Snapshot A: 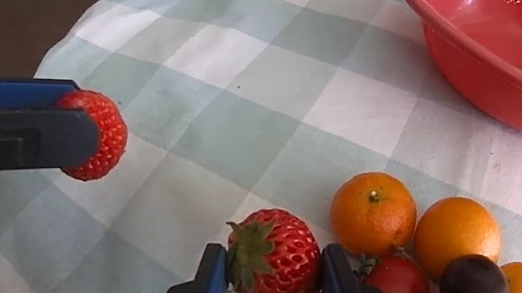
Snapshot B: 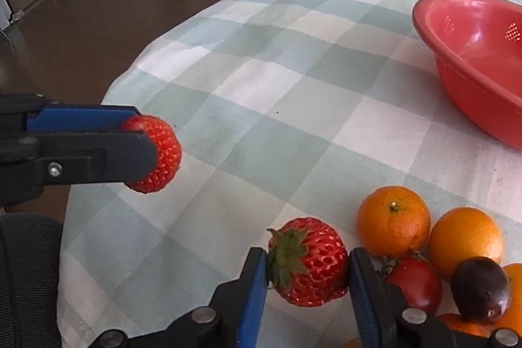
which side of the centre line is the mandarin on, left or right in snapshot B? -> right
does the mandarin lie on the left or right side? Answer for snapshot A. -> right
